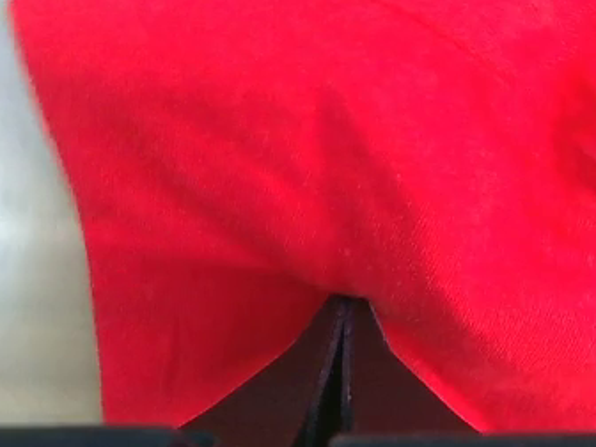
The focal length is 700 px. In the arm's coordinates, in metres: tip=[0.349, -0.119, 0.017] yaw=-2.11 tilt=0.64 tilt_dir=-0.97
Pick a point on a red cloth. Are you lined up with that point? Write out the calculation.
Red cloth: at (511, 146)
Going straight down, the gripper lands at: (338, 304)
Error right in the picture: about 0.033 m
Error up in the picture: about 0.036 m
Picture right, in the arm's axes = (cos(yaw), sin(yaw)) = (cos(-2.11), sin(-2.11)) = (-0.513, -0.858)
Picture up, in the arm's axes = (-sin(yaw), cos(yaw)) = (0.858, -0.513)
Move = error right * picture right + error up * picture up = 0.033 * (-0.513, -0.858) + 0.036 * (0.858, -0.513) = (0.014, -0.047) m
Goal = tip + move = (0.349, -0.119) + (0.014, -0.047) = (0.363, -0.166) m
Length of the move = sqrt(0.014^2 + (-0.047)^2) = 0.049 m
Lined up (within 0.02 m)? 0.049 >= 0.02, so no
